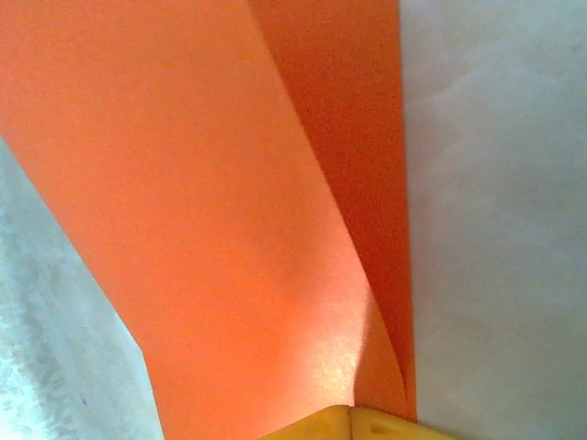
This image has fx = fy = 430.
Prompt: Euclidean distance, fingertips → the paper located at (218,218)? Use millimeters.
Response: 56

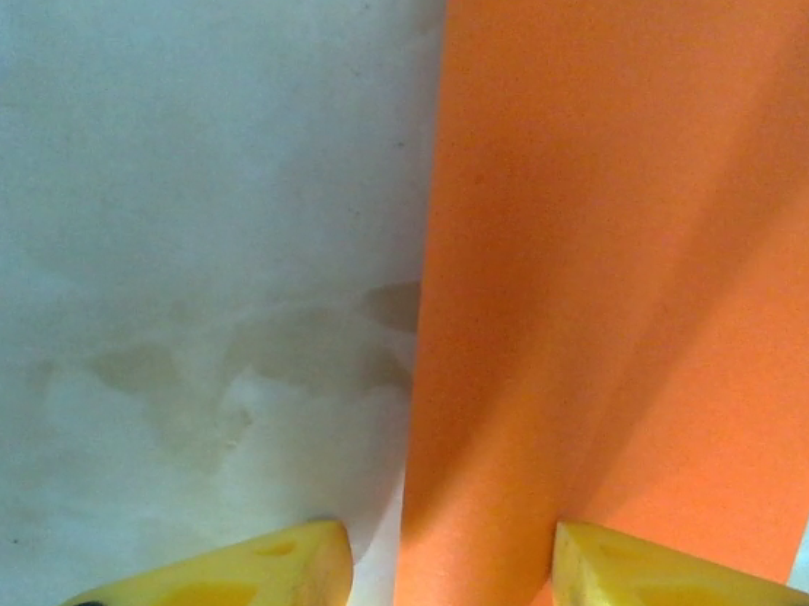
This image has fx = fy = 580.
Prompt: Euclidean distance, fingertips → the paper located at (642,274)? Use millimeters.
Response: 54

